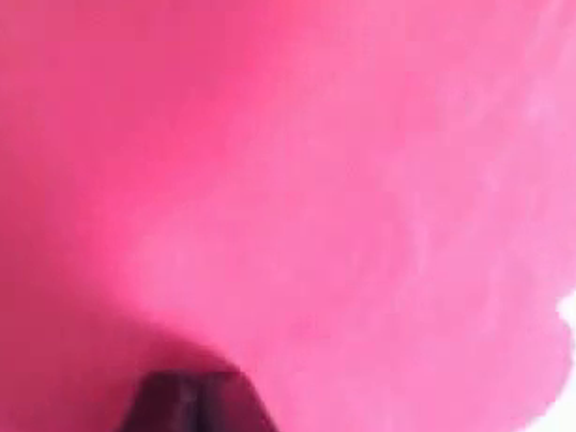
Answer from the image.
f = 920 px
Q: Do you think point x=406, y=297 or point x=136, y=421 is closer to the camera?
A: Point x=136, y=421, it seems.
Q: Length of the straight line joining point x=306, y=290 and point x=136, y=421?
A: About 2.9 cm.
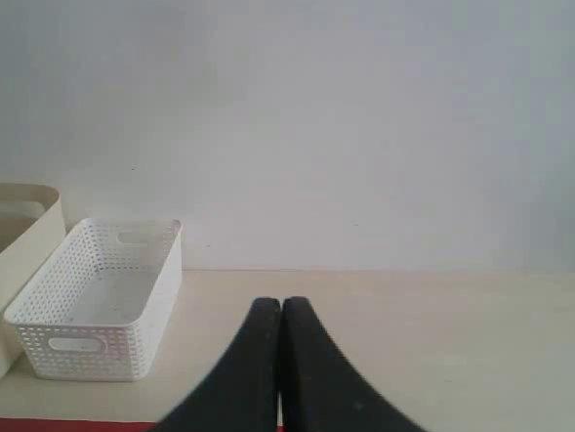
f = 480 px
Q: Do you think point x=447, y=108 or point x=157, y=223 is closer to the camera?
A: Point x=447, y=108, it seems.
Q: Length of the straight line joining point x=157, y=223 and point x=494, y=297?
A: About 46.8 cm.
